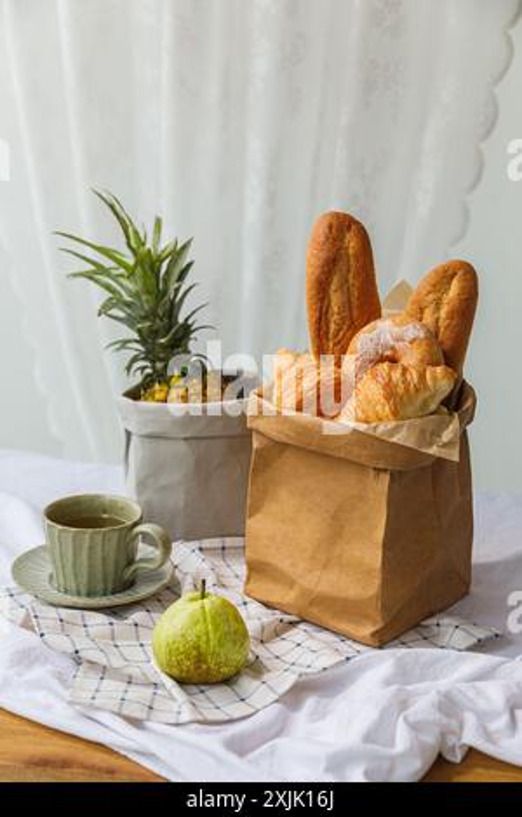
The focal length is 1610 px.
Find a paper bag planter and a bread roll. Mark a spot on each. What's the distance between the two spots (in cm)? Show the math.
Paper bag planter: at (361, 518), depth ≈ 141.6 cm
Bread roll: at (340, 284), depth ≈ 144.9 cm
Offset in the image plane ≈ 20.9 cm
Depth offset = 144.9 - 141.6 = 3.3 cm
Total distance = √(offset in the image plane² + depth offset²) = √(20.9² + 3.3²) = 21.2 cm
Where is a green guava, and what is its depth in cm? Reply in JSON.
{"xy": [200, 638], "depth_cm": 132.9}
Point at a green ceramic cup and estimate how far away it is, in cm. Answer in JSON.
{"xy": [100, 544], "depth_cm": 145.6}
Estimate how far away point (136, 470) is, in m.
1.619
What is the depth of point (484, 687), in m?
1.317
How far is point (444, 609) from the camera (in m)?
1.495
